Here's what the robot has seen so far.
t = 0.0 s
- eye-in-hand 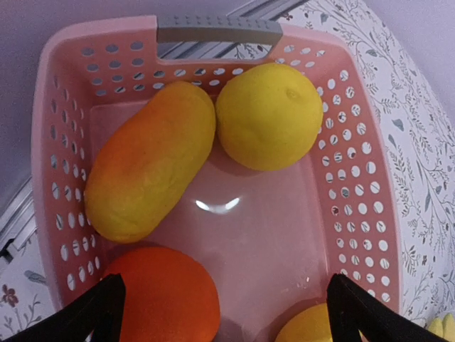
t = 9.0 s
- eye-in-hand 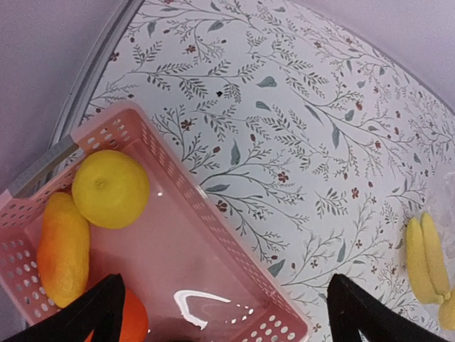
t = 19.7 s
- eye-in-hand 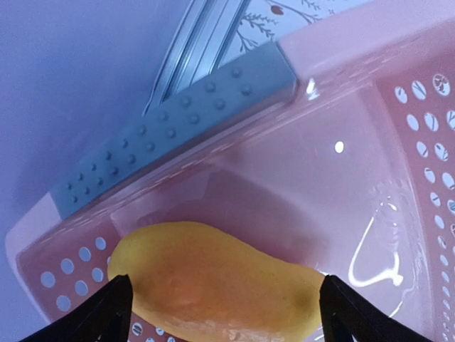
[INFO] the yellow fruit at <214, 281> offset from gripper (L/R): 0.2 in left
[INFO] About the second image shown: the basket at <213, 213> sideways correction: 0.4 in left
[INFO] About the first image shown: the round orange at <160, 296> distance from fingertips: 1.5 in
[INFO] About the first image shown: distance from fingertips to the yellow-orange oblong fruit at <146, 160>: 3.0 in
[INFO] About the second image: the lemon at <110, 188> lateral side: left
